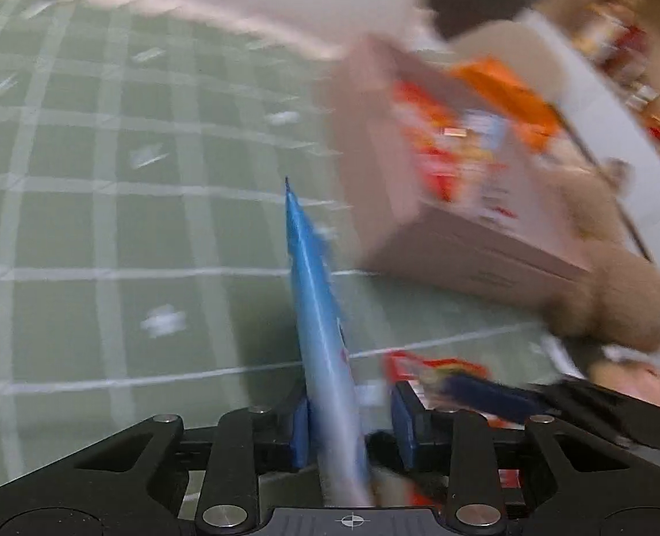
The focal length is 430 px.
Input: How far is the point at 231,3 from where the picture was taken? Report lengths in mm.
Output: 330 millimeters
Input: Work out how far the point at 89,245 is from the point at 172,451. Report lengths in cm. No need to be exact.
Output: 13 centimeters
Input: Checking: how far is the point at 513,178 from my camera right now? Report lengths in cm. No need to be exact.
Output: 40 centimeters
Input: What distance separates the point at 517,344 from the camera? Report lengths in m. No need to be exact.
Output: 0.31 meters
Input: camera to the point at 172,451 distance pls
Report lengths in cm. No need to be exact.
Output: 8 centimeters
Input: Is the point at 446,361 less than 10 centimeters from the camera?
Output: no
